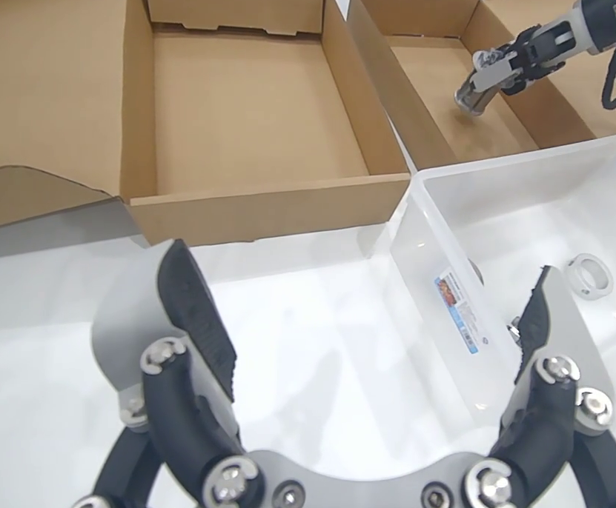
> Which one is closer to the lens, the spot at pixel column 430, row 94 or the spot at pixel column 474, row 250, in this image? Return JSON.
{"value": "spot at pixel column 474, row 250"}
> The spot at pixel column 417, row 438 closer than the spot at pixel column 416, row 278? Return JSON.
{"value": true}
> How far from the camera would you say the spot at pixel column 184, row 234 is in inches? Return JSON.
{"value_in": 11.2}
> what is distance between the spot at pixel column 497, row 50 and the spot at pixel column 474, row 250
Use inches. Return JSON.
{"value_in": 8.6}
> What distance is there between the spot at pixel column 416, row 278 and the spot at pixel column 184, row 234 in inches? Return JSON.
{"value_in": 7.5}
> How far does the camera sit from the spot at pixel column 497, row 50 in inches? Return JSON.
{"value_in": 13.9}
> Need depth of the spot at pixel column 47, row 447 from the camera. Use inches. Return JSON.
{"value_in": 8.8}
